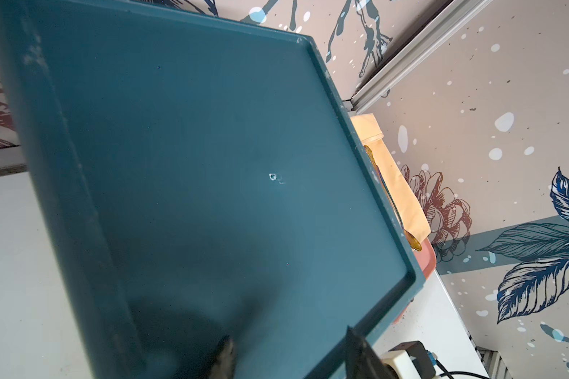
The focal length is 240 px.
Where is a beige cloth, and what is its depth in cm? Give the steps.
Pixel: (415, 224)
Opposite edges: (362, 114), (423, 240)
Apparent size = √((423 - 362)² + (240 - 114)²) = 140 px
Physical size ≈ 32.1 cm
Distance = focal length · physical size / apparent size = 240 · 32.1 / 140 = 55.0 cm
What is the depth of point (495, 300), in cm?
61.1
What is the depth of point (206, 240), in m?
0.104
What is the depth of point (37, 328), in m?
0.220
